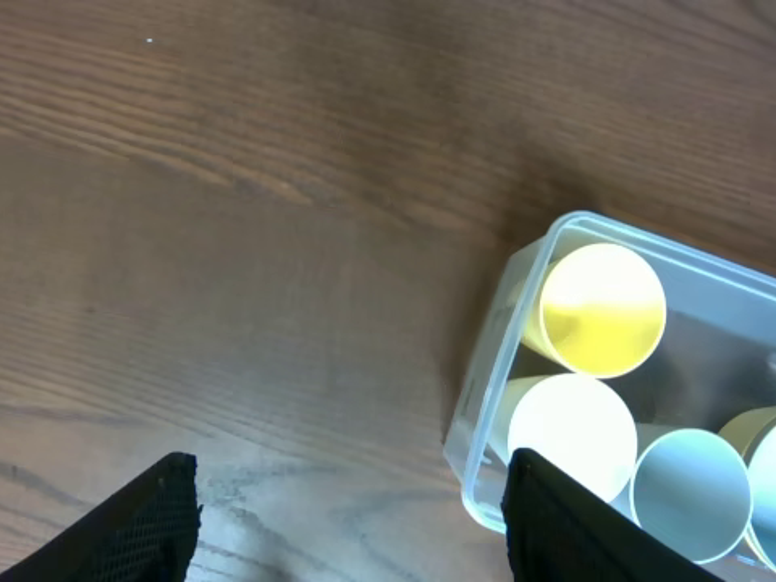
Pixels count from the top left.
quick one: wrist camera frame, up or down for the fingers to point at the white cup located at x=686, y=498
down
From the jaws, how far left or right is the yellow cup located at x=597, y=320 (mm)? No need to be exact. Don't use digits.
right: one hundred sixty-one millimetres
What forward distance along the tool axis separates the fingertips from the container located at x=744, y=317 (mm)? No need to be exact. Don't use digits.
two hundred thirty-nine millimetres
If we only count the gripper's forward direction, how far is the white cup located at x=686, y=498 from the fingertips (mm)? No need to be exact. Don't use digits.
one hundred sixty-nine millimetres
